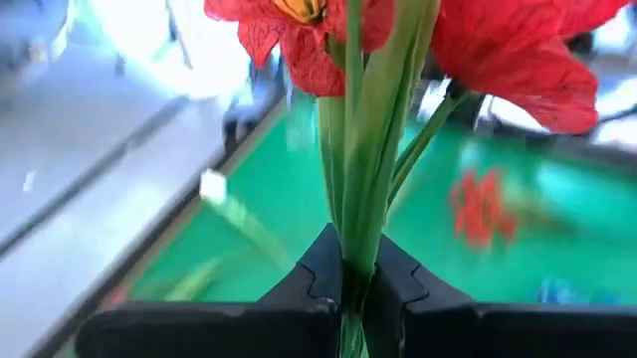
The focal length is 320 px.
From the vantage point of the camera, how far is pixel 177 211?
53.0cm

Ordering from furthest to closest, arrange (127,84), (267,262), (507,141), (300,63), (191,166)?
(127,84) → (191,166) → (507,141) → (267,262) → (300,63)

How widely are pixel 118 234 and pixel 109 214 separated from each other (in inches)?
6.20

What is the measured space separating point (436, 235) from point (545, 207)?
19.7cm

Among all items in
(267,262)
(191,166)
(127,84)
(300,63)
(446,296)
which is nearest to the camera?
(446,296)

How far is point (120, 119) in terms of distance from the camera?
2150 millimetres

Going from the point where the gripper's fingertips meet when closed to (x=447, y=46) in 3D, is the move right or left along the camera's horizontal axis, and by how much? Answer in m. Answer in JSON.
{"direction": "right", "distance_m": 0.021}

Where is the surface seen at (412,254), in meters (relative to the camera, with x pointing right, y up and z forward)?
(0.133, -0.105, 0.470)

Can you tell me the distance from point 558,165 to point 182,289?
2.170ft

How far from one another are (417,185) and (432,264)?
149 mm

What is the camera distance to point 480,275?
0.444 m

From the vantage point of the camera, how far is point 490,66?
0.258ft

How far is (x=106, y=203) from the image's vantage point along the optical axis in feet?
5.455

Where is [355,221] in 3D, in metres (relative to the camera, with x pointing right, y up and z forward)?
(0.009, -0.010, 0.083)

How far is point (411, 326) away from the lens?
0.055 meters

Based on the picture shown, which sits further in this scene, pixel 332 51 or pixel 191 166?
pixel 191 166

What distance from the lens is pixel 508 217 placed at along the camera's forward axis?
0.509 meters

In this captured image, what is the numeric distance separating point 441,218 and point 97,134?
226.5 cm

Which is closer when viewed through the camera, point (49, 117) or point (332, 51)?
point (332, 51)

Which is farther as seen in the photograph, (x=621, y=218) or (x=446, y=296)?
(x=621, y=218)

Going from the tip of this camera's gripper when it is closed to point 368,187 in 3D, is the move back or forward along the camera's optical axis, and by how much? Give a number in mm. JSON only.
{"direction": "back", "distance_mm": 29}

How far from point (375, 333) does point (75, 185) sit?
2.171m

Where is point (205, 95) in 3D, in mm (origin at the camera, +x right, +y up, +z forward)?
(-840, 627, 2331)

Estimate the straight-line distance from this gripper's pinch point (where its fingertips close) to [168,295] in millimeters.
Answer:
403

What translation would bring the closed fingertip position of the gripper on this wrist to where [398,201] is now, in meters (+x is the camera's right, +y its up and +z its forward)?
(0.118, -0.013, 0.427)

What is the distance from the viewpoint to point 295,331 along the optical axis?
35 mm

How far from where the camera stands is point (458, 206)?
1.726 feet
